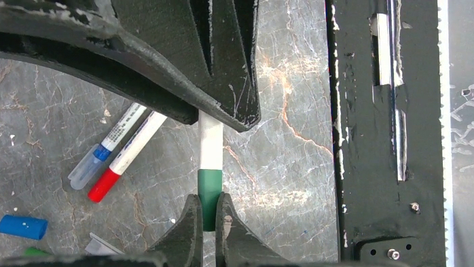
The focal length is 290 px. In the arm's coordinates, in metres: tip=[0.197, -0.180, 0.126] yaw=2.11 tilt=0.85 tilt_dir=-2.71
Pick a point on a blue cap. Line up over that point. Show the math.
Blue cap: pixel (25, 227)
Going straight down, the gripper lands at: (197, 179)
Error right in the image ~ -0.141 m
Error up in the image ~ -0.033 m
Image right, in the arm's axes = (cos(yaw), sin(yaw)) = (cos(2.11), sin(2.11)) = (-0.513, 0.858)
Image up, in the arm's axes = (-sin(yaw), cos(yaw)) = (-0.858, -0.513)
Move = error right * image right + error up * image up = -0.141 * (-0.513, 0.858) + (-0.033) * (-0.858, -0.513) = (0.101, -0.104) m
Goal = tip + move = (0.197, -0.180) + (0.101, -0.104) = (0.298, -0.284) m
Length of the move = sqrt(0.101**2 + (-0.104)**2) = 0.145 m
Lined up before moving (within 0.02 m)? 0.145 >= 0.02, so no
